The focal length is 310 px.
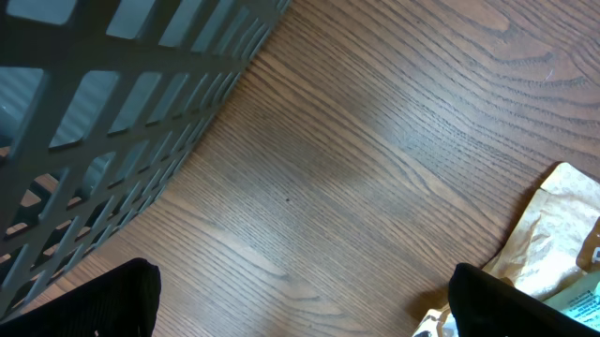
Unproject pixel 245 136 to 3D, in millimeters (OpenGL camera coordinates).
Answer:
(-51, 30, -276)

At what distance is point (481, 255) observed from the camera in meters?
0.271

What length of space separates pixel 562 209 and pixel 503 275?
75 millimetres

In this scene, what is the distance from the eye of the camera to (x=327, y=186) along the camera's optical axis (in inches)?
10.89

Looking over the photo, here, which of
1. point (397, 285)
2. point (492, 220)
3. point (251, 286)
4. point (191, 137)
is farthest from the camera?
point (251, 286)

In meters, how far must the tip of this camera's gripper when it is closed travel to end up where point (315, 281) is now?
0.222

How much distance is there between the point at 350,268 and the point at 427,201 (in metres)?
0.096

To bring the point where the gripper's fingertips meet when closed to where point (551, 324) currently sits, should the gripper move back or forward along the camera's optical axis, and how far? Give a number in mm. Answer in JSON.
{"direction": "back", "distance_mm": 35}

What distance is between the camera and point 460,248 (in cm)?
27.2

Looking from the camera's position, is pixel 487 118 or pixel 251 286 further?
pixel 251 286

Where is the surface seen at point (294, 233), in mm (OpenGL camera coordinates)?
(-7, -62, -293)

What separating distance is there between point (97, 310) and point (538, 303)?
0.332 ft

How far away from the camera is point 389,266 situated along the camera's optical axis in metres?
0.286

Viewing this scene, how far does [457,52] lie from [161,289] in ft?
1.208

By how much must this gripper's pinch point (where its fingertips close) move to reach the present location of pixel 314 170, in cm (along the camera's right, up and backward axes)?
(1.2, 3.2, -17.9)

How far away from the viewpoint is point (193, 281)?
0.324 m

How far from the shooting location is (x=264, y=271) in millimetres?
308

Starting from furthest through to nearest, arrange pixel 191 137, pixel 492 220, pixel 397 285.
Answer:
pixel 397 285 > pixel 492 220 > pixel 191 137

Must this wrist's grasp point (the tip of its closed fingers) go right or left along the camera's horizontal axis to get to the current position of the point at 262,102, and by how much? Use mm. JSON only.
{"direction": "left", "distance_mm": 34}

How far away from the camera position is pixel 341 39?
0.803 ft

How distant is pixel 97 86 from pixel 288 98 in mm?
156

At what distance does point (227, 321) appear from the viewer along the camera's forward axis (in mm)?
331

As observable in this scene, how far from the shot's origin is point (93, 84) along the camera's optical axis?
0.249 metres

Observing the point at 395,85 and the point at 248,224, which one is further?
the point at 248,224

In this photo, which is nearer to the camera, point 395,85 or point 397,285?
point 395,85

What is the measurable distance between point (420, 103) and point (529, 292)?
0.620ft

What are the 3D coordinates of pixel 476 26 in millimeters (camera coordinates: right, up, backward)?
(133, 108, -228)
